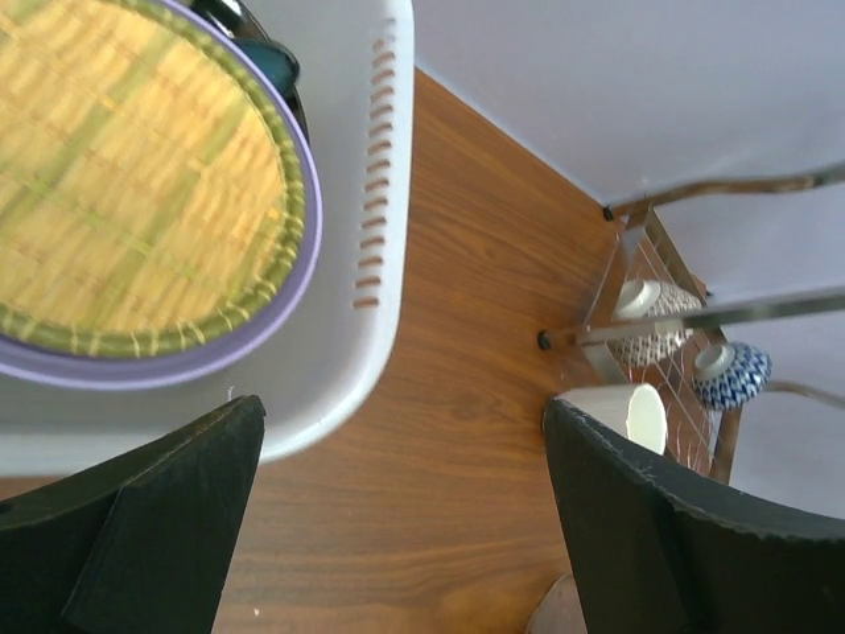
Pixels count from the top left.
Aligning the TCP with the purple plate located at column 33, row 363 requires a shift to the left.
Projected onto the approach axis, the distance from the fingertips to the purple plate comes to 4 cm.
